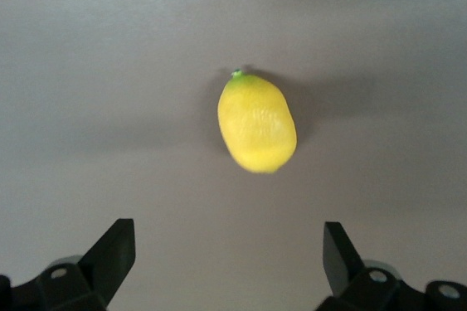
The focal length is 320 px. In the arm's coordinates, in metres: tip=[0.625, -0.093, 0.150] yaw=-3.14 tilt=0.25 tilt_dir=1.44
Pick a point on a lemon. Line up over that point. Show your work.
Lemon: at (257, 126)
Going straight down, the gripper lands at: (241, 149)
Error right in the picture ≈ 0.014 m
Error up in the picture ≈ 0.021 m
Picture right, in the arm's axes = (cos(yaw), sin(yaw)) = (cos(-3.14), sin(-3.14)) = (-1.000, -0.002)
Picture up, in the arm's axes = (-sin(yaw), cos(yaw)) = (0.002, -1.000)
Move = error right · picture right + error up · picture up = 0.014 · (-1.000, -0.002) + 0.021 · (0.002, -1.000) = (-0.014, -0.021) m
Goal = tip + move = (0.625, -0.093) + (-0.014, -0.021) = (0.611, -0.114) m
Length of the move = √((-0.014)² + (-0.021)²) = 0.025 m
Lined up before the move (within 0.02 m)? 0.025 ≥ 0.02, so no
